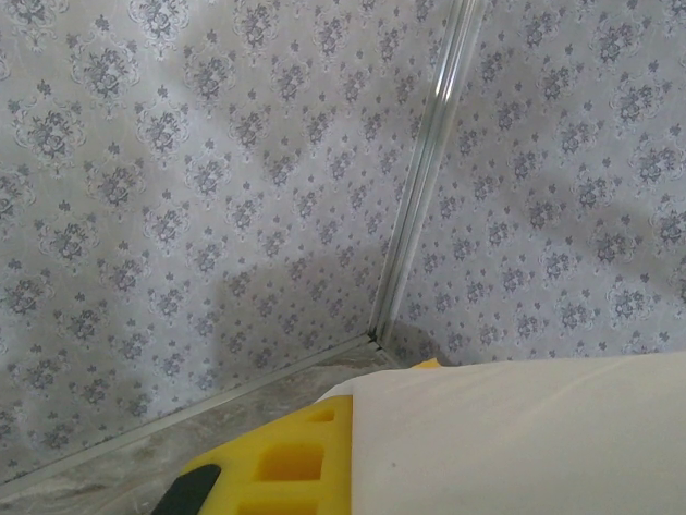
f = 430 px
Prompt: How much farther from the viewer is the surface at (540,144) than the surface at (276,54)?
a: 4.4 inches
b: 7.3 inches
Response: a: 4.4 inches

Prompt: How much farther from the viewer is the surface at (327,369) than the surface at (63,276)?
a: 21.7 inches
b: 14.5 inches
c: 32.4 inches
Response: b: 14.5 inches

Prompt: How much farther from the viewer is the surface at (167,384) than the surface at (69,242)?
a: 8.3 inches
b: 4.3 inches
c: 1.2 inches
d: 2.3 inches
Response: a: 8.3 inches

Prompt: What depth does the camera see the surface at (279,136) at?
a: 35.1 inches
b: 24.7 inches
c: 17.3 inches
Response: b: 24.7 inches

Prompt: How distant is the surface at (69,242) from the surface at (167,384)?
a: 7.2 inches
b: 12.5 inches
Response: b: 12.5 inches

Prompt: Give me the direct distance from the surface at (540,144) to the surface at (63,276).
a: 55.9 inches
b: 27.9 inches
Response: b: 27.9 inches

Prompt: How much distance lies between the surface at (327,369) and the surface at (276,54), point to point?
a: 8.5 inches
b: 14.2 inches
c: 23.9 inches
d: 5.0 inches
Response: c: 23.9 inches

